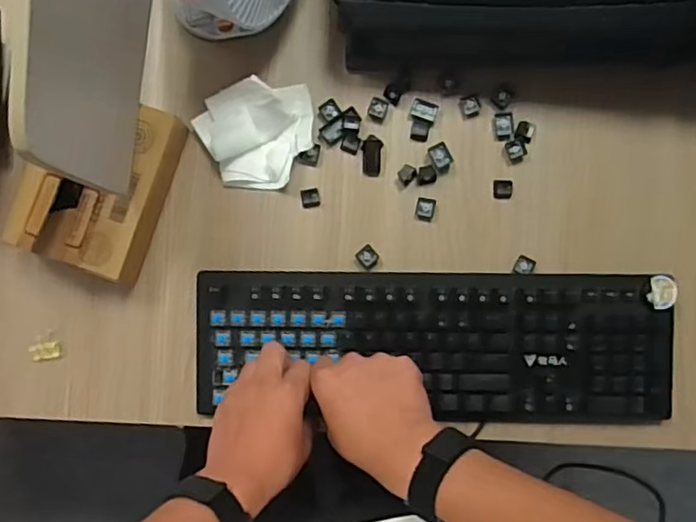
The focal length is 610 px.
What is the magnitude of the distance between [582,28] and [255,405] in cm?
42.5

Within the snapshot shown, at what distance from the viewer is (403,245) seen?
0.60 meters

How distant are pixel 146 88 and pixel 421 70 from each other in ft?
0.90

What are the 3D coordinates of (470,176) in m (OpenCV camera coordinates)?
(0.123, -0.085, 0.607)

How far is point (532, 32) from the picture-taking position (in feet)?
1.77

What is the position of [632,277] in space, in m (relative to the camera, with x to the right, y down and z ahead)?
(0.276, 0.016, 0.587)

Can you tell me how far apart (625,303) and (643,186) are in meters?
0.12

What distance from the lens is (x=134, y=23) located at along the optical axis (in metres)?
0.56

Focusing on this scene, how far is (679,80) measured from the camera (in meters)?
0.57

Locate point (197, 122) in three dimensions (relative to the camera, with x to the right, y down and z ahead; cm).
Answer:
(-14.6, -13.5, 59.0)

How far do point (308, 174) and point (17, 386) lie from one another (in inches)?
14.03

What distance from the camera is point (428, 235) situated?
60.4cm

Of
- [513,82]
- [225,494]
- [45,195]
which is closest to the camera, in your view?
[225,494]

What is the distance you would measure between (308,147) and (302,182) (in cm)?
3.6

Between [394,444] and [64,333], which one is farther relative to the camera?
[64,333]

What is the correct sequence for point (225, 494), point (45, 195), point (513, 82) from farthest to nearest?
point (513, 82) > point (45, 195) > point (225, 494)

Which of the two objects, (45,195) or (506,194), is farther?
(506,194)

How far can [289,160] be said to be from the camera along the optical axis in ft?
1.93

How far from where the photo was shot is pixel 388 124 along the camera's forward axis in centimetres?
60.8

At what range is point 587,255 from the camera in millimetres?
603

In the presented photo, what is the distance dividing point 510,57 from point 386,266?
23.2 centimetres

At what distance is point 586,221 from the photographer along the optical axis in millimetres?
608

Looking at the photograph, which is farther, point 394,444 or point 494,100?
point 494,100
